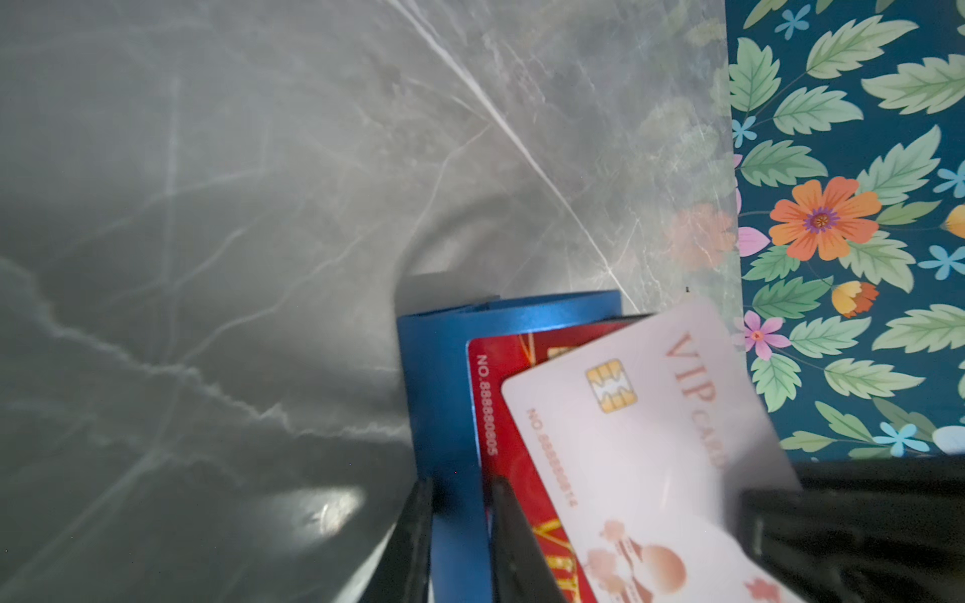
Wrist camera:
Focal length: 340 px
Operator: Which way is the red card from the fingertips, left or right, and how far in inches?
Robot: right 0.4
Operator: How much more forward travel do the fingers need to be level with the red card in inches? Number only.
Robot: 0.2
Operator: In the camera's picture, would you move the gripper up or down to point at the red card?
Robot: up
